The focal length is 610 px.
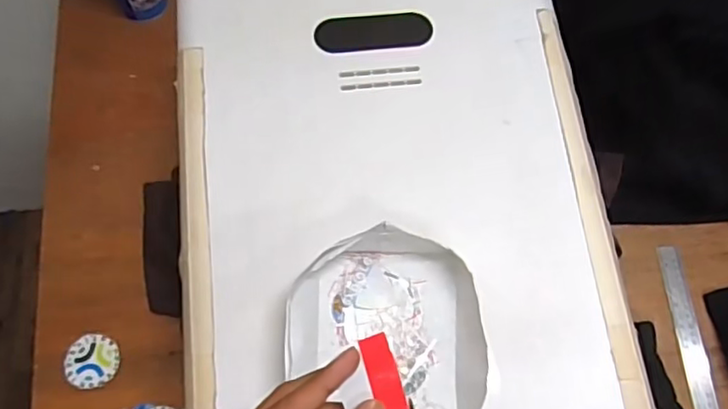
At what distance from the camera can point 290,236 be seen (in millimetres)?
571

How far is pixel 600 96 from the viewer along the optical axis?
0.715 m

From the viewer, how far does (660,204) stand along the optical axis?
0.730 m

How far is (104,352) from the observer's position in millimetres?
696

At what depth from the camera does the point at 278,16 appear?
653 mm

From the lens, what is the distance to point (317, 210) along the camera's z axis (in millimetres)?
578

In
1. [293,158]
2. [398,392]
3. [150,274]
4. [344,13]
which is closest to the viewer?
[398,392]

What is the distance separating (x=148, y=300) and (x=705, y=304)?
0.655m

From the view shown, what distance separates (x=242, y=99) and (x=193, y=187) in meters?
0.099

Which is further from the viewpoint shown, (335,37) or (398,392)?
(335,37)

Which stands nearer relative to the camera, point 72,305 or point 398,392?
point 398,392

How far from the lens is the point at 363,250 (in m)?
0.544

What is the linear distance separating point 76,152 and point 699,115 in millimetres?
731

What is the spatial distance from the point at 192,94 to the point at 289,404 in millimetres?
389

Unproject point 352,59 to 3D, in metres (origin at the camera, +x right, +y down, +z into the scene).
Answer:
(-0.011, -0.149, 0.637)

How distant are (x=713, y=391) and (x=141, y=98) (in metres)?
0.790

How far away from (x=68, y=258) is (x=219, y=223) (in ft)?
0.856

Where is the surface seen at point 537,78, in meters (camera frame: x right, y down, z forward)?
(0.179, -0.130, 0.626)

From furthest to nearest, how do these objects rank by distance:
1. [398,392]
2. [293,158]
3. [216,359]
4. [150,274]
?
[150,274]
[293,158]
[216,359]
[398,392]

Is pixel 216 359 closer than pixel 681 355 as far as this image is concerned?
Yes

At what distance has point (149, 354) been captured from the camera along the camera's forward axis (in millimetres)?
698

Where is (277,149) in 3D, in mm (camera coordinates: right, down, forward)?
(-82, -52, 593)

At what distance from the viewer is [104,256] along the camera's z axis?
2.397ft
